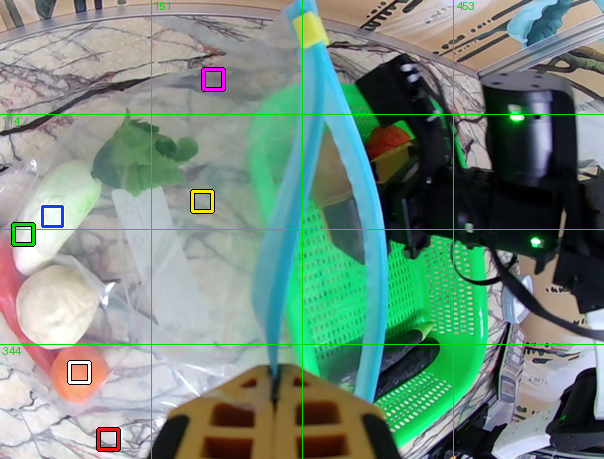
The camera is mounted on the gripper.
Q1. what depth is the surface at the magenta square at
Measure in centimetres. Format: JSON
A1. {"result_cm": 32.9}

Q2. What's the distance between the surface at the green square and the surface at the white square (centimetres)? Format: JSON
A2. {"result_cm": 12.9}

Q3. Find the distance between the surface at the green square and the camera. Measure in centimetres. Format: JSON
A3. {"result_cm": 20.1}

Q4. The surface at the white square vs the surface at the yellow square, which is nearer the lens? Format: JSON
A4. {"result": "surface at the white square"}

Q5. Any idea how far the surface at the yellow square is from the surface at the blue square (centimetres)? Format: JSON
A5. {"result_cm": 15.0}

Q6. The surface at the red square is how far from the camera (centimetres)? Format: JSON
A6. {"result_cm": 23.6}

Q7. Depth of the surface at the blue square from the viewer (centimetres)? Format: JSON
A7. {"result_cm": 21.3}

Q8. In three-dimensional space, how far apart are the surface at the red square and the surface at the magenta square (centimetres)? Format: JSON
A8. {"result_cm": 42.0}

